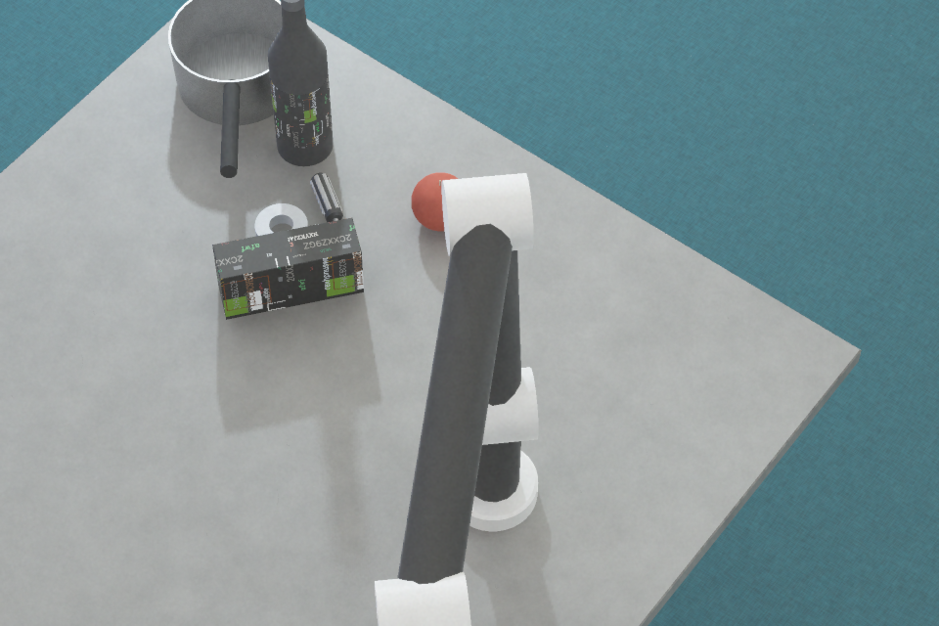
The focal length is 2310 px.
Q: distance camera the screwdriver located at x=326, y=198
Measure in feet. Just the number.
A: 10.0
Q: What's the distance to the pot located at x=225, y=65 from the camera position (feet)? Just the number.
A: 10.5
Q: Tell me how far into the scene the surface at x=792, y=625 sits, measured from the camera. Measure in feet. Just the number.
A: 11.2
